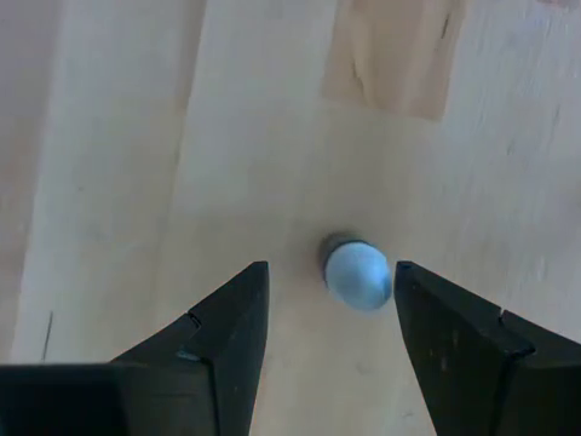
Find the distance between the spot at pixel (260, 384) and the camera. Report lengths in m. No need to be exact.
Close to 0.14 m.
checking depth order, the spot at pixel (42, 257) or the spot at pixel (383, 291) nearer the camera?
The spot at pixel (383, 291), I think.
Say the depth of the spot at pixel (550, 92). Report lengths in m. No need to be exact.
Its depth is about 0.14 m.
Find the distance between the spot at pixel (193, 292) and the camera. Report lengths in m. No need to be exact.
Approximately 0.14 m.
